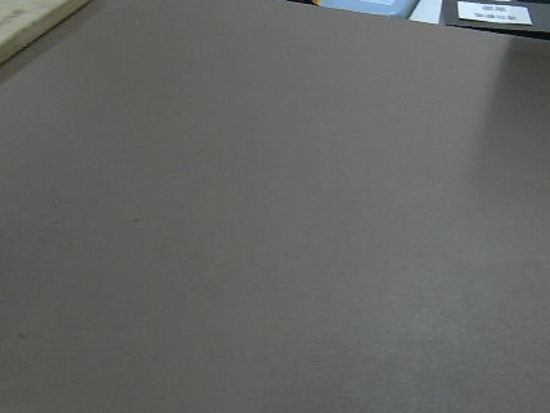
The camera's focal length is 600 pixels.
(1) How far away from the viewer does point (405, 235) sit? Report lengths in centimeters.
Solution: Roughly 35.6 centimeters.
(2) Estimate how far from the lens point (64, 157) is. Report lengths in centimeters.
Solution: Approximately 42.0 centimeters.
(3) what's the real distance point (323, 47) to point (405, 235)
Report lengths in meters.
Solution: 0.240 meters or so.
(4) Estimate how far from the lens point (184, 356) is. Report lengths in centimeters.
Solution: The camera is 29.7 centimeters from point (184, 356).
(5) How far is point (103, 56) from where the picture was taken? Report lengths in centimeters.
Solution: It's roughly 52.6 centimeters from the lens.
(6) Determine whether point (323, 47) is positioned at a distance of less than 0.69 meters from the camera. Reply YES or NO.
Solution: YES
